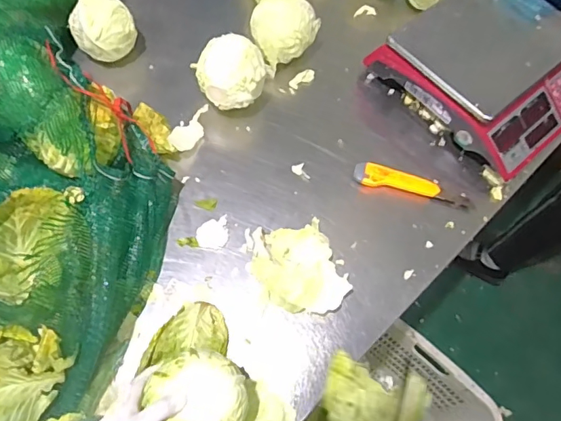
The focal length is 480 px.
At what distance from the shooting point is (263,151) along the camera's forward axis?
0.829 m

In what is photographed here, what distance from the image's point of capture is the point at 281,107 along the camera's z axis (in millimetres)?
872

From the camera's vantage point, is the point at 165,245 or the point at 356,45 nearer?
the point at 165,245

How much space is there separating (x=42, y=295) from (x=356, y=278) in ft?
1.472

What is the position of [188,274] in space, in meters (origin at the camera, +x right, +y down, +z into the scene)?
(-0.141, 0.098, 0.718)

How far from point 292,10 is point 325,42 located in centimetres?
13.7

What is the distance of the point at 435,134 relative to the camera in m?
0.887

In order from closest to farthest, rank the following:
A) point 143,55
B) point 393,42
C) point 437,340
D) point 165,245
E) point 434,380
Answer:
point 165,245 < point 393,42 < point 143,55 < point 434,380 < point 437,340

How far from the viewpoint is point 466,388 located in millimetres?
1208

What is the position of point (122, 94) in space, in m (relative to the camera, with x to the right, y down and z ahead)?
(-0.293, -0.214, 0.873)

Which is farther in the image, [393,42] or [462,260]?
[462,260]

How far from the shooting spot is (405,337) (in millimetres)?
1273

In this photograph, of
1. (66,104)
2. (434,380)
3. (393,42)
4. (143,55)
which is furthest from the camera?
(434,380)

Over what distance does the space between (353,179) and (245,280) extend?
25.1cm

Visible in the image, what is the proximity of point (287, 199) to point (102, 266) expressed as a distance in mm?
315

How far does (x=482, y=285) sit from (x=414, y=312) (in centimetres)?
24.6

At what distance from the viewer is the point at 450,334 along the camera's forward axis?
1622 mm

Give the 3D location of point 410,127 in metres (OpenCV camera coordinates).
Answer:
(0.237, -0.151, 0.891)

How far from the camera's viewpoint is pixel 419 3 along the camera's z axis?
3.161 ft

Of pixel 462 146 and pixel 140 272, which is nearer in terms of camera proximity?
pixel 140 272

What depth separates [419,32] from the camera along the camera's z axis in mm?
822

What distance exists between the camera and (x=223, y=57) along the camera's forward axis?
2.525ft

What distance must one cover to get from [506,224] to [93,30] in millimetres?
1368
